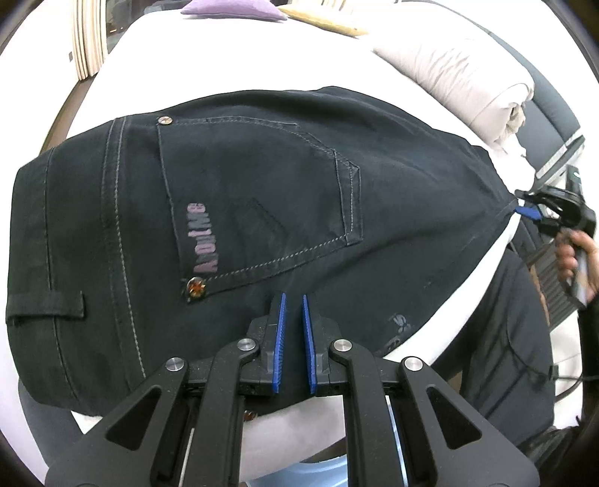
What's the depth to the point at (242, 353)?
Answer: Maybe 7 centimeters.
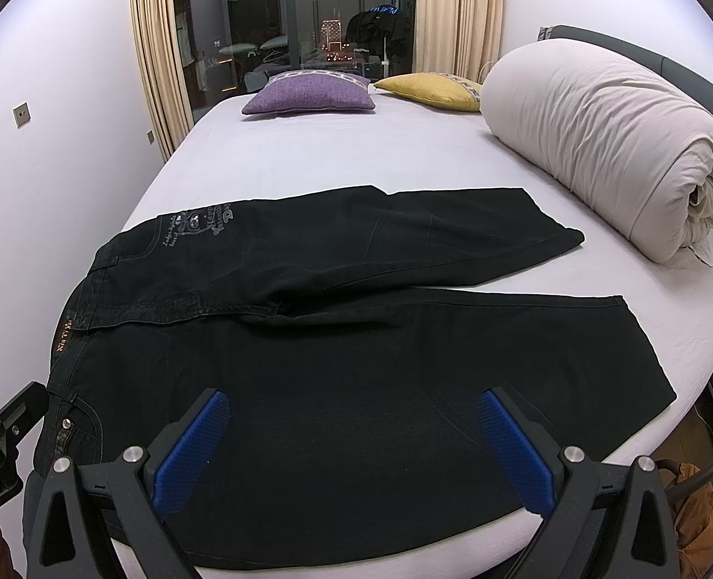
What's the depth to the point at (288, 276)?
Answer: Maybe 29 centimeters.
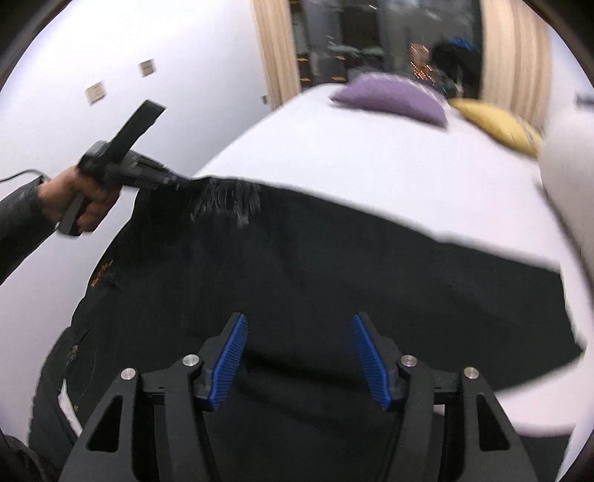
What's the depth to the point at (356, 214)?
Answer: Maybe 29 centimeters.
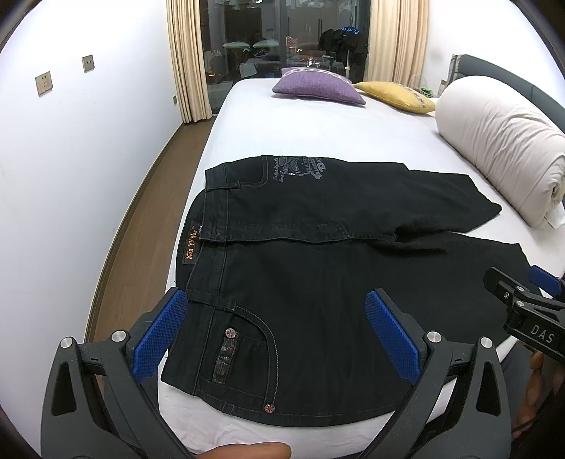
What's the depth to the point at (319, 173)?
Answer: Maybe 40 centimeters.
